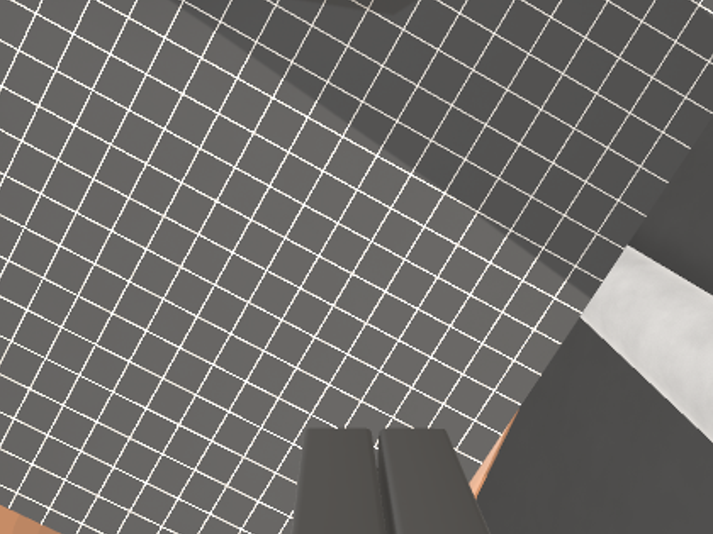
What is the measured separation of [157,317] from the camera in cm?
26.4

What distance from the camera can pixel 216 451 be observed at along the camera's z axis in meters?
0.28

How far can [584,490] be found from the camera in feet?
2.78

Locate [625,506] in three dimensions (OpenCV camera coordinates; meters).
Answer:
(0.252, 0.225, 0.774)

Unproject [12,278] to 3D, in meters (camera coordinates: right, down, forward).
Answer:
(-0.117, 0.004, 0.256)

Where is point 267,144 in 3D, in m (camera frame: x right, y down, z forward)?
(-0.030, -0.040, 0.251)

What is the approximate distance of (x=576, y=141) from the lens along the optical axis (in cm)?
25.9

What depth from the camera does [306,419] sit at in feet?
0.92

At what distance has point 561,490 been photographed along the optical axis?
0.89 meters

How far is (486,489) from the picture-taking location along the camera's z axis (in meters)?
1.07

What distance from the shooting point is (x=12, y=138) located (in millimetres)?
243

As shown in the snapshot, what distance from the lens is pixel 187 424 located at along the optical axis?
0.28 meters
